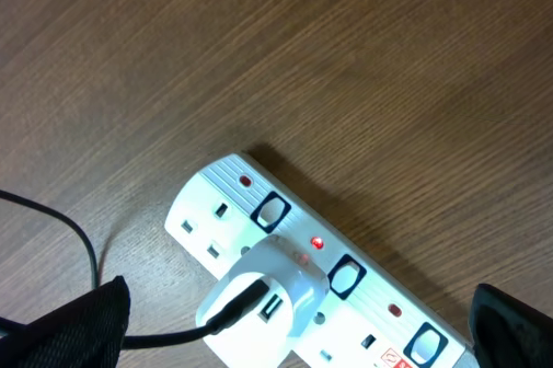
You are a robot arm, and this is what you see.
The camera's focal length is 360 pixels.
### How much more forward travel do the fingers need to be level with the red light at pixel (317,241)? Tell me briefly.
The approach-axis offset between the TCP and the red light at pixel (317,241) is 91 mm.

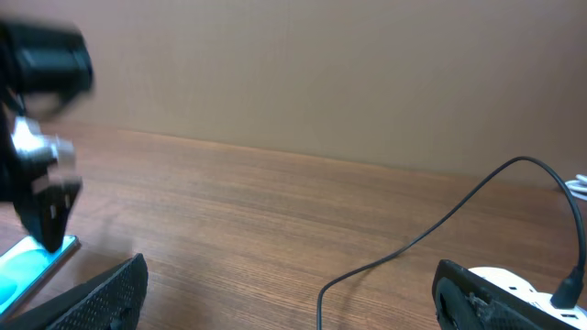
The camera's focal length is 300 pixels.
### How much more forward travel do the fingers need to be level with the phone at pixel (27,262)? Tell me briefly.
The approach-axis offset between the TCP and the phone at pixel (27,262) is 175 mm.

